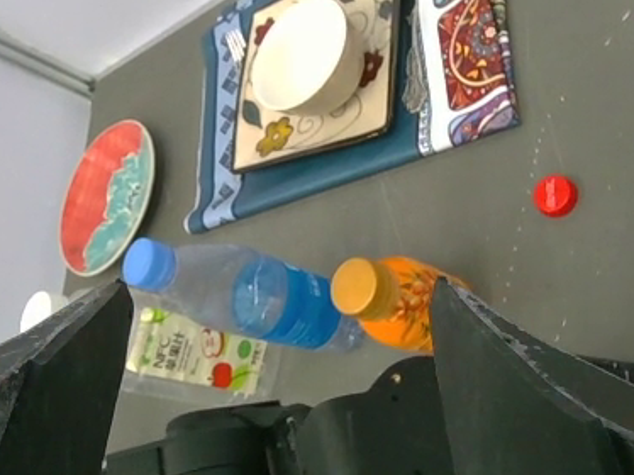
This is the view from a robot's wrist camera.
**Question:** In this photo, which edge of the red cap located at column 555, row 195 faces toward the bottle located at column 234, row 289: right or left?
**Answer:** left

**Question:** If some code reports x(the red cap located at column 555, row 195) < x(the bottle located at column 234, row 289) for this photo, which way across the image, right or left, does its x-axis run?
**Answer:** left

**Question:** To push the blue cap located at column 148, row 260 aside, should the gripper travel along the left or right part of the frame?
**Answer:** left

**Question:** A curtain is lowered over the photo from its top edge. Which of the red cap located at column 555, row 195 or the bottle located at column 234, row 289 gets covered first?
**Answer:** the red cap

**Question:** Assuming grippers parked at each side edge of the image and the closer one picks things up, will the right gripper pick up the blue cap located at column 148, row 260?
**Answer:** no

